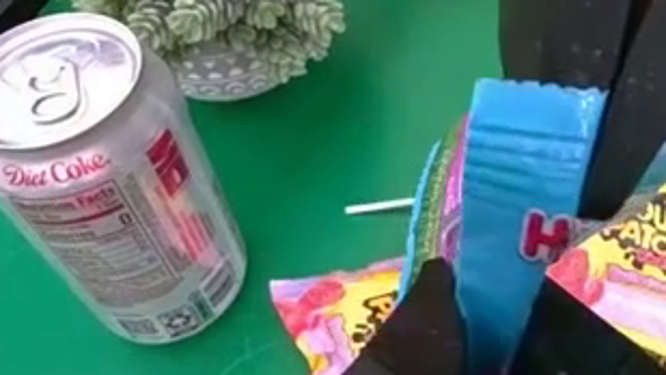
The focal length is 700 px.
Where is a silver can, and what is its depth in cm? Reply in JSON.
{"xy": [100, 173], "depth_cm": 19.5}
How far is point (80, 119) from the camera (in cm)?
19.2
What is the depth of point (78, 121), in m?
0.192
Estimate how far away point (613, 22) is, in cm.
6.9
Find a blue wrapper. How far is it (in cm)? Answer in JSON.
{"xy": [486, 292], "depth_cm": 8.3}
